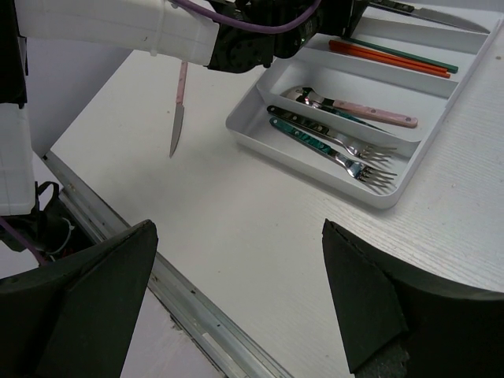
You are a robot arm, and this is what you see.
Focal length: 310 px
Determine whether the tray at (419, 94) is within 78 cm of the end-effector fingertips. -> Yes.
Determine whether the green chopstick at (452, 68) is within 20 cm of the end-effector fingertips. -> No.
